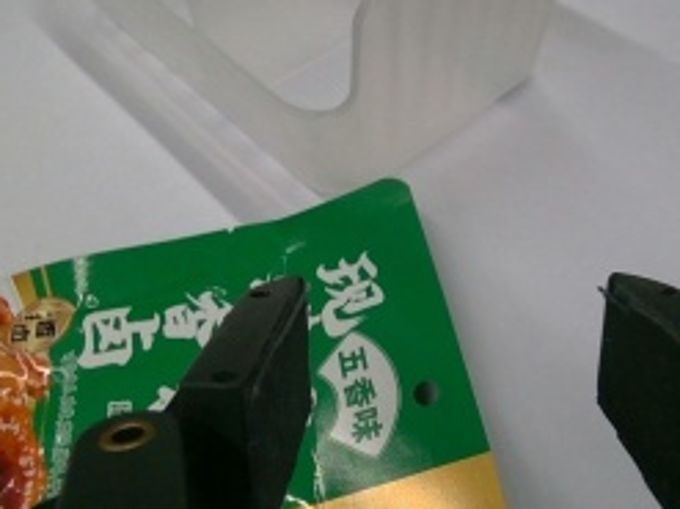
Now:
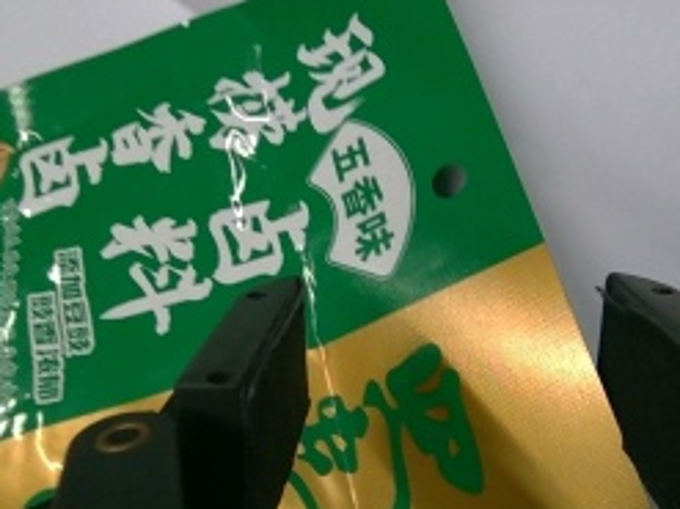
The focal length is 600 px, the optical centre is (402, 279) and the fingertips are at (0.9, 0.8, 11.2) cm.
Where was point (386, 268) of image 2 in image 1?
[375, 450]
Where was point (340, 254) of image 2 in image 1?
[339, 434]
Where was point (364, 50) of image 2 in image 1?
[369, 280]
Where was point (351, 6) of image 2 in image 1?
[362, 245]
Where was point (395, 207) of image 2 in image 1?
[384, 405]
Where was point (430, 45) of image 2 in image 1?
[419, 287]
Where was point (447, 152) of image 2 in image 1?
[425, 371]
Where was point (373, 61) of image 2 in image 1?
[375, 290]
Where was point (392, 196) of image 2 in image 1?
[383, 396]
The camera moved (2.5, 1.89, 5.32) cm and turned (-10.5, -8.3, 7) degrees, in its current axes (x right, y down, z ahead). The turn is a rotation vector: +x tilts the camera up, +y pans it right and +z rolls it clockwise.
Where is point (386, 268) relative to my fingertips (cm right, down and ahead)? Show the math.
In image 1: (375, 450)
Lens distortion: small
With the camera's turn undone = (375, 450) rotated by (10.5, 8.3, -7) degrees = (475, 333)
Disparity in x = 475 - 386 = 89 px
Pixels from centre = 475 - 402 = 73 px
Depth = (focal length · move right - pixels from centre · move ahead) / disparity = (600 · 2.5 - 73 · 5.32) / 89 = (1500 - 388.36) / 89 = 1111.64 / 89 = 12.5 cm
Right of the camera = (x - centre x) · depth / focal length = (386 - 402) · 12.5 / 600 = -0.3 cm
Down from the camera = (y - centre y) · depth / focal length = (268 - 279) · 12.5 / 600 = -0.2 cm
Offset = (right, down, depth) - fingertips = (-0.3, -0.2, 12.5) - (0.9, 0.8, 11.2) = (-1.2, -1.0, 1.3) cm
Would closing now pinch that exact spot? no
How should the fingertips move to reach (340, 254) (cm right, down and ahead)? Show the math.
In image 1: (339, 434)
Lens distortion: small
With the camera's turn undone = (339, 434) rotated by (10.5, 8.3, -7) degrees = (439, 322)
Disparity in x = 439 - 340 = 99 px
Pixels from centre = 439 - 402 = 37 px
Depth = (focal length · move right - pixels from centre · move ahead) / disparity = (600 · 2.5 - 37 · 5.32) / 99 = (1500 - 196.84) / 99 = 1303.16 / 99 = 13.2 cm
Right of the camera = (x - centre x) · depth / focal length = (340 - 402) · 13.2 / 600 = -1.4 cm
Down from the camera = (y - centre y) · depth / focal length = (254 - 279) · 13.2 / 600 = -0.6 cm
Offset = (right, down, depth) - fingertips = (-1.4, -0.6, 13.2) - (0.9, 0.8, 11.2) = (-2.3, -1.4, 2.0) cm
Would closing now pinch that exact spot? no
